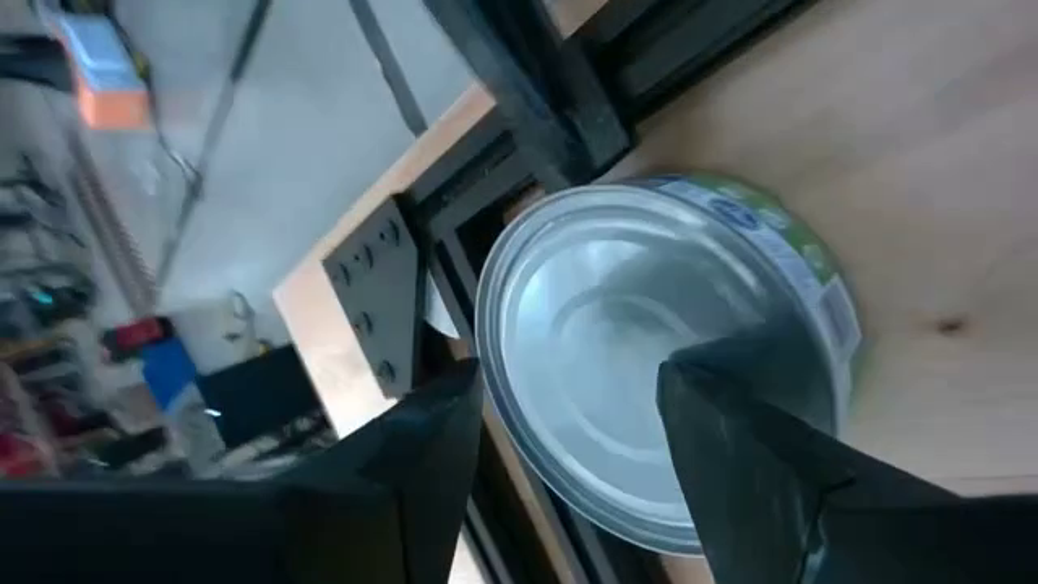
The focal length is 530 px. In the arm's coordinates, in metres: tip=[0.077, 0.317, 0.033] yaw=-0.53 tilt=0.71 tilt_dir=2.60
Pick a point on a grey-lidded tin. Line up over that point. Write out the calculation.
Grey-lidded tin: pixel (649, 309)
Going straight down, the gripper lands at: (608, 366)
Gap right in the picture ~ 0.008 m
Gap up in the picture ~ 0.015 m
Picture right, in the arm's axes = (cos(yaw), sin(yaw)) = (cos(-0.53), sin(-0.53)) = (0.863, -0.506)
Picture up, in the arm's axes = (-sin(yaw), cos(yaw)) = (0.506, 0.863)
Move = gap right * picture right + gap up * picture up = 0.008 * (0.863, -0.506) + 0.015 * (0.506, 0.863) = (0.014, 0.009) m
Goal = tip + move = (0.077, 0.317) + (0.014, 0.009) = (0.091, 0.326) m
Length of the move = sqrt(0.014**2 + 0.009**2) = 0.017 m
Lined up before the move (within 0.02 m)? 0.017 < 0.02, so yes
